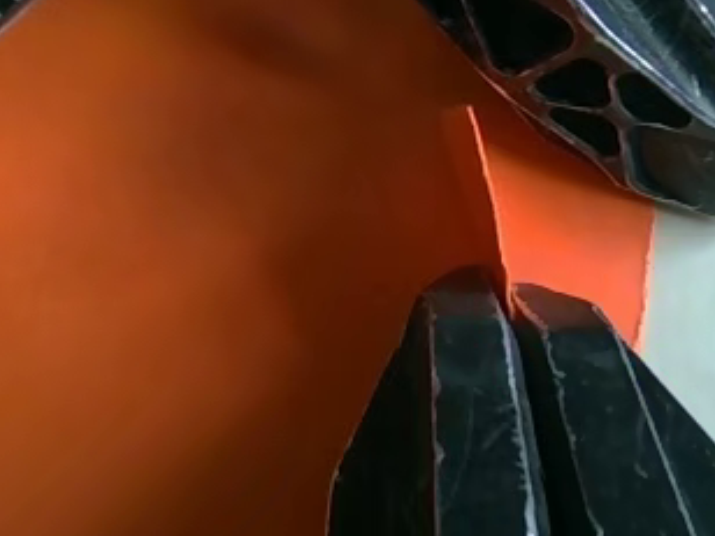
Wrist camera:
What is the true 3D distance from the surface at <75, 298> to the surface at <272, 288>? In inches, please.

I'd say 0.8 inches.

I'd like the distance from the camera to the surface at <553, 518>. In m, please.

0.065 meters, roughly.

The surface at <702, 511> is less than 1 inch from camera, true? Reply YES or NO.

NO

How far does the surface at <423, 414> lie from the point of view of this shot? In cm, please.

Estimated at 7.0 centimeters.

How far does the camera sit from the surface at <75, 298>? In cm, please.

The surface at <75, 298> sits about 9.9 centimeters away.

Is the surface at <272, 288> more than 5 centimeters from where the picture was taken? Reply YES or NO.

YES

